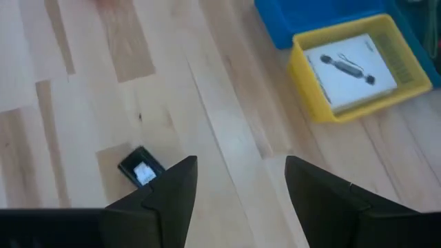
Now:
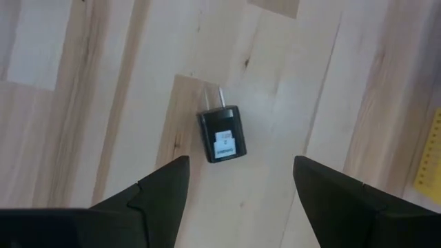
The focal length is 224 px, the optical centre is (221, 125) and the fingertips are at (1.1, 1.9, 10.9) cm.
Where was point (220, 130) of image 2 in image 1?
[136, 166]
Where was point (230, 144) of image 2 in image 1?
[148, 172]
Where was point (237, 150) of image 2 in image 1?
[156, 173]
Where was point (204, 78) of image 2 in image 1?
[116, 143]
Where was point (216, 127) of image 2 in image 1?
[132, 166]
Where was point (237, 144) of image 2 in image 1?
[154, 170]
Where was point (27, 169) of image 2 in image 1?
out of view
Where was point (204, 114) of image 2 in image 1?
[121, 162]
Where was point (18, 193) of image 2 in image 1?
out of view
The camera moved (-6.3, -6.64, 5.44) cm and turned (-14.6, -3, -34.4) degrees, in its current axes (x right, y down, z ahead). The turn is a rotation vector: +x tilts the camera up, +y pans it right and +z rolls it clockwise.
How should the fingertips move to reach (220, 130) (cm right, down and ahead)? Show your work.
Match in image 1: (136, 166)
Lens distortion: small
Without the rotation = (136, 166) rotated by (14.6, 3, 34.4) degrees = (156, 60)
Disparity in y = 60 - 130 = -70 px
Pixels from centre = 60 - 125 = -65 px
Depth = (focal length × move down - pixels from centre × move ahead) / disparity = (224 × (-6.64) - (-65) × 5.44) / (-70) = (-1487.36 - (-353.6)) / (-70) = -1133.76 / (-70) = 16.2 cm
Right of the camera = (x - centre x) × depth / focal length = (220 - 221) × 16.2 / 224 = -0.1 cm
Down from the camera = (y - centre y) × depth / focal length = (130 - 125) × 16.2 / 224 = 0.4 cm
From the fingertips = (right, down, depth) - fingertips = (-0.1, 0.4, 16.2) - (1.1, 1.9, 10.9) = (-1.2, -1.5, 5.3) cm
Between the fingers? no
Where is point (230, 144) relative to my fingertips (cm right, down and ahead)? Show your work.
Match in image 1: (148, 172)
Lens distortion: small
Without the rotation = (148, 172) rotated by (14.6, 3, 34.4) degrees = (163, 72)
Disparity in y = 72 - 144 = -72 px
Pixels from centre = 72 - 125 = -53 px
Depth = (focal length × move down - pixels from centre × move ahead) / disparity = (224 × (-6.64) - (-53) × 5.44) / (-72) = (-1487.36 - (-288.32)) / (-72) = -1199.04 / (-72) = 16.7 cm
Right of the camera = (x - centre x) × depth / focal length = (230 - 221) × 16.7 / 224 = 0.7 cm
Down from the camera = (y - centre y) × depth / focal length = (144 - 125) × 16.7 / 224 = 1.4 cm
From the fingertips = (right, down, depth) - fingertips = (0.7, 1.4, 16.7) - (1.1, 1.9, 10.9) = (-0.4, -0.5, 5.8) cm
Between the fingers? no
